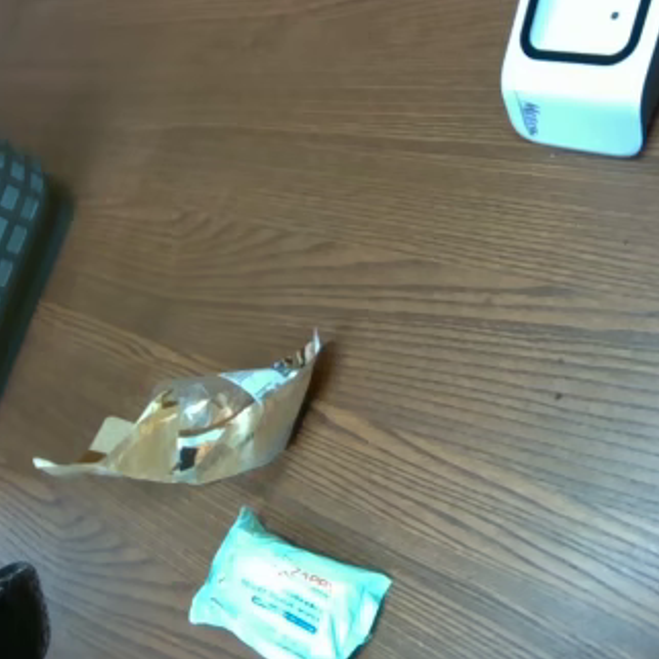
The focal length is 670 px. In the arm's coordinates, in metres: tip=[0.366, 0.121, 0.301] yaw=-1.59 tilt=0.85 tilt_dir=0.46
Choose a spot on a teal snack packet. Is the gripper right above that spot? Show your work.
Teal snack packet: pixel (297, 602)
Spot straight below the gripper: (632, 573)
Offset right in the picture ≈ -0.203 m
Offset up in the picture ≈ -0.021 m
Picture right, in the arm's axes = (cos(yaw), sin(yaw)) = (cos(-1.59), sin(-1.59)) = (-0.019, -1.000)
Picture up, in the arm's axes = (-sin(yaw), cos(yaw)) = (1.000, -0.019)
Move = offset right × picture right + offset up × picture up = -0.203 × (-0.019, -1.000) + (-0.021) × (1.000, -0.019) = (-0.017, 0.203) m
Goal = tip + move = (0.366, 0.121) + (-0.017, 0.203) = (0.349, 0.324) m
Length of the move = √((-0.017)² + 0.203²) = 0.204 m
Lined up (within 0.02 m)? 0.204 ≥ 0.02, so no
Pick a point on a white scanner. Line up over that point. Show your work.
White scanner: pixel (598, 41)
Spot straight below the gripper: (632, 573)
Offset right in the picture ≈ 0.021 m, ignoring height (the point only appears left of the landing spot because of the viewpoint)
Offset up in the picture ≈ 0.289 m
Picture right, in the arm's axes = (cos(yaw), sin(yaw)) = (cos(-1.59), sin(-1.59)) = (-0.019, -1.000)
Picture up, in the arm's axes = (-sin(yaw), cos(yaw)) = (1.000, -0.019)
Move = offset right × picture right + offset up × picture up = 0.021 × (-0.019, -1.000) + 0.289 × (1.000, -0.019) = (0.289, -0.026) m
Goal = tip + move = (0.366, 0.121) + (0.289, -0.026) = (0.655, 0.095) m
Length of the move = √(0.289² + (-0.026)²) = 0.290 m
Lined up already (within 0.02 m)? 0.290 ≥ 0.02, so no
